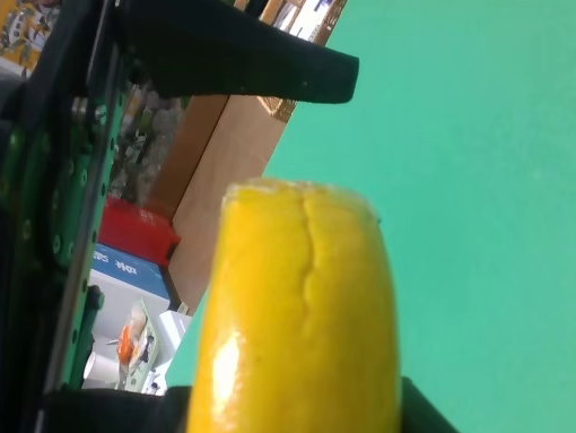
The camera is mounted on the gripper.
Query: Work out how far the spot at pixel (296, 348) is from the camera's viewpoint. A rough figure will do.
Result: I'd estimate 8 centimetres.
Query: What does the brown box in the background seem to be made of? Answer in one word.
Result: Cardboard
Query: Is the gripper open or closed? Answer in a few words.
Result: It looks open.
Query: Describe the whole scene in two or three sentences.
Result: A glossy yellow object with a crease down its front is close to the camera, near black gripper parts. Behind it is a plain green surface that fills the right side of the view. On the left there is a cluttered background with a brown box, something red, a blue and white box, and other assorted items.
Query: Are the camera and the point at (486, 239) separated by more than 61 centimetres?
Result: No
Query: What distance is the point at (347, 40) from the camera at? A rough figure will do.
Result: About 64 centimetres.
